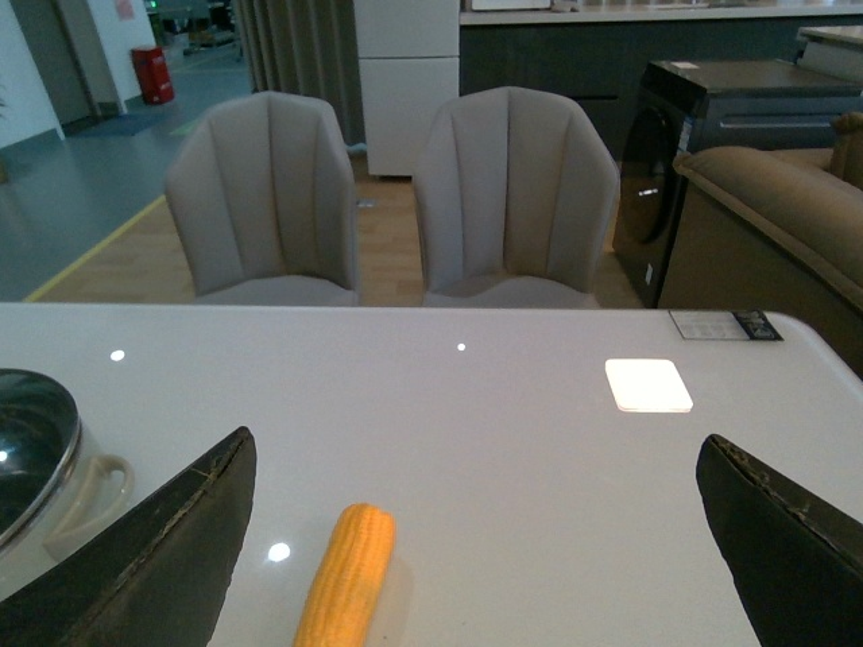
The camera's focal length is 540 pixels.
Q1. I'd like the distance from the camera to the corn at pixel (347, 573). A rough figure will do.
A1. About 15 inches.

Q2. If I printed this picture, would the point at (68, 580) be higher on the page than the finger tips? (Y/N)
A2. N.

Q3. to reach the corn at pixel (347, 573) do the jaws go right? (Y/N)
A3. N.

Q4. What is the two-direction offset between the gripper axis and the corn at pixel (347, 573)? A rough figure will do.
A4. Left: 3 inches, then down: 11 inches.

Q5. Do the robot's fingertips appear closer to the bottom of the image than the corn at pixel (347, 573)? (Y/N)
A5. N.

